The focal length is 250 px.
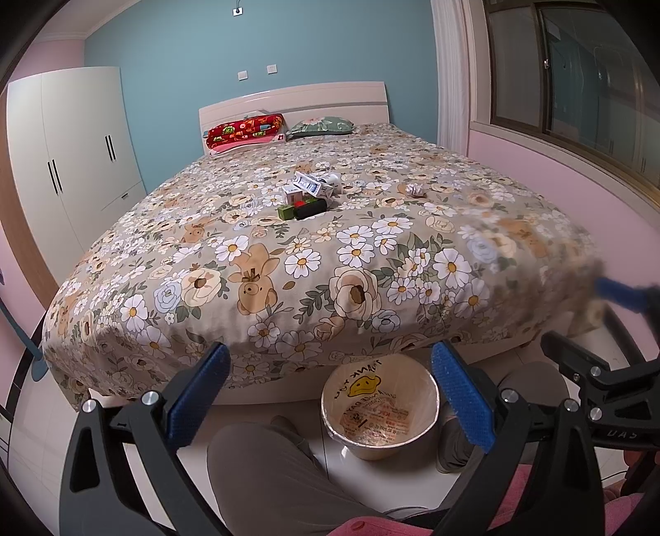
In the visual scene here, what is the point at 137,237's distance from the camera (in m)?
0.66

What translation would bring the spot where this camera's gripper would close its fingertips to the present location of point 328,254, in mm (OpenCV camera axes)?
(-7, -69, 312)

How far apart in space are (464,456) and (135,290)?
33.17 inches

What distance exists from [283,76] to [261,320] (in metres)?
2.39

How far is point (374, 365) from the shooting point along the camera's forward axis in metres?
0.61

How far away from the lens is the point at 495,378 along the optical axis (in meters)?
0.72

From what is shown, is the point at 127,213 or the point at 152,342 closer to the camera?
the point at 152,342

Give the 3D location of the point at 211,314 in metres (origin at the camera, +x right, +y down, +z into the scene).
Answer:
(-0.205, 0.068, 0.388)

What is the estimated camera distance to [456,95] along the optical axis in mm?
1588

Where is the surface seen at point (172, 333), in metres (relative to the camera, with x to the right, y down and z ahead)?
(-0.285, 0.106, 0.376)

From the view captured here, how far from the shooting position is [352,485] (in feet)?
1.75

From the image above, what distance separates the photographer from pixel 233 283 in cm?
42.4

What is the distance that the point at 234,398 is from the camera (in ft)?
2.35

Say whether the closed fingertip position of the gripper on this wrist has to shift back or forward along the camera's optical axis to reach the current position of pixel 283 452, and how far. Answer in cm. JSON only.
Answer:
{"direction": "forward", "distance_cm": 15.0}

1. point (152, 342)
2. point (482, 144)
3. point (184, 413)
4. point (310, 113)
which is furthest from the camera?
point (310, 113)

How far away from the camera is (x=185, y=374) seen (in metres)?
0.08

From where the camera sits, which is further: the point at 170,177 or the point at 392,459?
the point at 170,177

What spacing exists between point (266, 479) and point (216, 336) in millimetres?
248

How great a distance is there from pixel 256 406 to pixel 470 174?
1.15 metres

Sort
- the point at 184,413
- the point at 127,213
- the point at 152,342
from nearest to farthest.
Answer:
the point at 184,413
the point at 152,342
the point at 127,213

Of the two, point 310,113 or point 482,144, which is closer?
point 482,144

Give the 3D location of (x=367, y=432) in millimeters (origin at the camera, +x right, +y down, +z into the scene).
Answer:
(104, 480, 653)

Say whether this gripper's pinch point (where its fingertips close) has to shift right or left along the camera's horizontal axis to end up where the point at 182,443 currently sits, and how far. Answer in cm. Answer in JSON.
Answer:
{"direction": "left", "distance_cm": 5.2}

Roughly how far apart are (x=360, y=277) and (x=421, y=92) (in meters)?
2.49

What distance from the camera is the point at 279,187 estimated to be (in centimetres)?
80.0

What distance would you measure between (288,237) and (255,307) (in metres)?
0.18

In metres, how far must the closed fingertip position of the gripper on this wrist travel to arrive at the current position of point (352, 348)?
0.33
